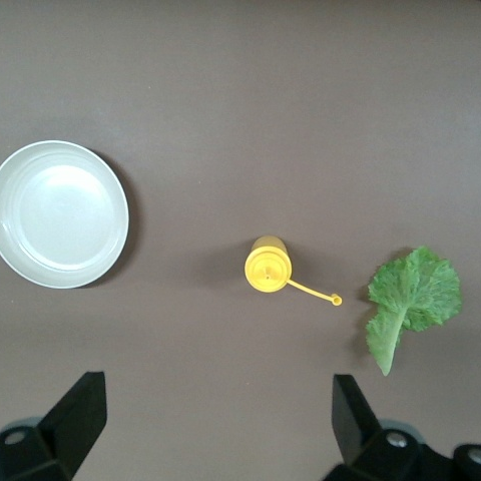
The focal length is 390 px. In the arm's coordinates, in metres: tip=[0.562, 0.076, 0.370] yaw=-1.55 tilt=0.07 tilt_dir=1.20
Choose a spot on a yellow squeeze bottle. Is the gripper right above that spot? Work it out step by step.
Yellow squeeze bottle: at (269, 266)
Where the gripper would land: (250, 282)
Error right in the picture ≈ 0.018 m
Error up in the picture ≈ 0.017 m
Picture right, in the arm's axes = (cos(yaw), sin(yaw)) = (cos(-1.55), sin(-1.55)) = (0.021, -1.000)
Picture up, in the arm's axes = (-sin(yaw), cos(yaw)) = (1.000, 0.021)
Move = error right * picture right + error up * picture up = 0.018 * (0.021, -1.000) + 0.017 * (1.000, 0.021) = (0.017, -0.018) m
Target = tip + move = (0.562, 0.076) + (0.017, -0.018) = (0.579, 0.058) m
Length of the move = sqrt(0.017^2 + (-0.018)^2) = 0.025 m
Lined up (within 0.02 m)? 0.025 >= 0.02, so no
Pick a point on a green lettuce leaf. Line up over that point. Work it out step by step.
Green lettuce leaf: at (416, 291)
Where the gripper would land: (250, 282)
Error right in the picture ≈ 0.208 m
Error up in the picture ≈ -0.037 m
Picture right, in the arm's axes = (cos(yaw), sin(yaw)) = (cos(-1.55), sin(-1.55)) = (0.021, -1.000)
Picture up, in the arm's axes = (-sin(yaw), cos(yaw)) = (1.000, 0.021)
Move = error right * picture right + error up * picture up = 0.208 * (0.021, -1.000) + (-0.037) * (1.000, 0.021) = (-0.033, -0.209) m
Target = tip + move = (0.562, 0.076) + (-0.033, -0.209) = (0.529, -0.133) m
Length of the move = sqrt((-0.033)^2 + (-0.209)^2) = 0.212 m
Lined up to begin with (within 0.02 m)? 0.212 >= 0.02, so no
